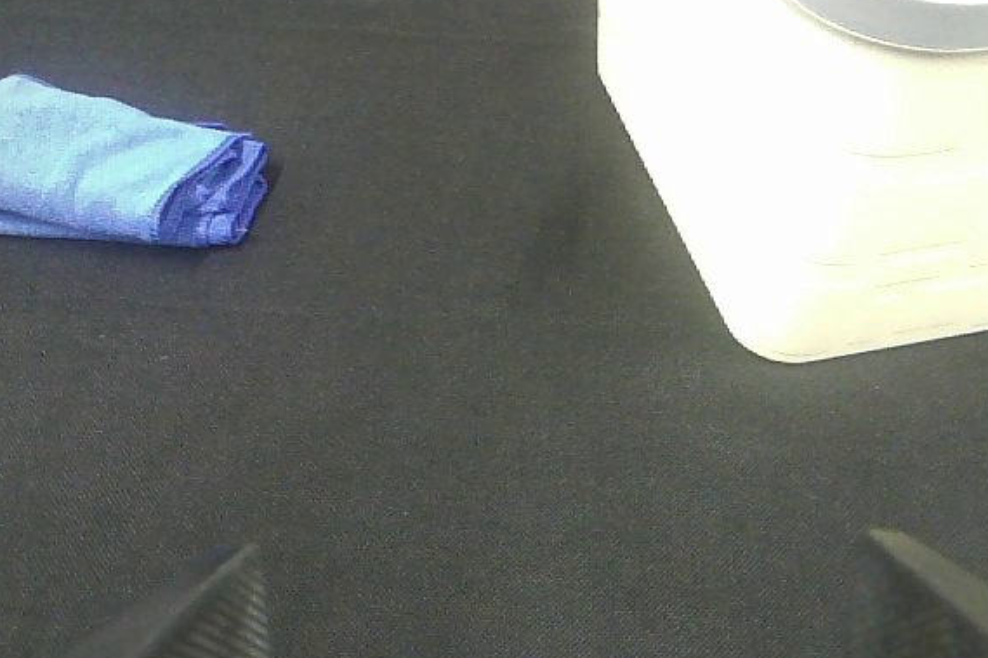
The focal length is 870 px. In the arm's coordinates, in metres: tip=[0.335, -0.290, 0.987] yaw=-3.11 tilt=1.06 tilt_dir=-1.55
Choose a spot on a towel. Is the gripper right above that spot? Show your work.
Towel: pixel (125, 164)
Spot straight below the gripper: below the image
Offset right in the image ≈ -0.218 m
Offset up in the image ≈ 0.341 m
Image right, in the arm's axes = (cos(yaw), sin(yaw)) = (cos(-3.11), sin(-3.11)) = (-1.000, -0.032)
Image up, in the arm's axes = (-sin(yaw), cos(yaw)) = (0.032, -1.000)
Move = offset right × image right + offset up × image up = -0.218 × (-1.000, -0.032) + 0.341 × (0.032, -1.000) = (0.229, -0.334) m
New position = tip + move = (0.335, -0.290) + (0.229, -0.334) = (0.564, -0.624) m
Length of the move = √(0.229² + (-0.334)²) = 0.405 m
Lined up (within 0.02 m)? 0.405 ≥ 0.02, so no
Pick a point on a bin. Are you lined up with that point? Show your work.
Bin: pixel (863, 183)
Spot straight below the gripper: below the image
Offset right in the image ≈ 0.131 m
Offset up in the image ≈ 0.229 m
Image right, in the arm's axes = (cos(yaw), sin(yaw)) = (cos(-3.11), sin(-3.11)) = (-1.000, -0.032)
Image up, in the arm's axes = (-sin(yaw), cos(yaw)) = (0.032, -1.000)
Move = offset right × image right + offset up × image up = 0.131 × (-1.000, -0.032) + 0.229 × (0.032, -1.000) = (-0.124, -0.233) m
New position = tip + move = (0.335, -0.290) + (-0.124, -0.233) = (0.211, -0.523) m
Length of the move = √((-0.124)² + (-0.233)²) = 0.264 m
Lined up (within 0.02 m)? 0.264 ≥ 0.02, so no
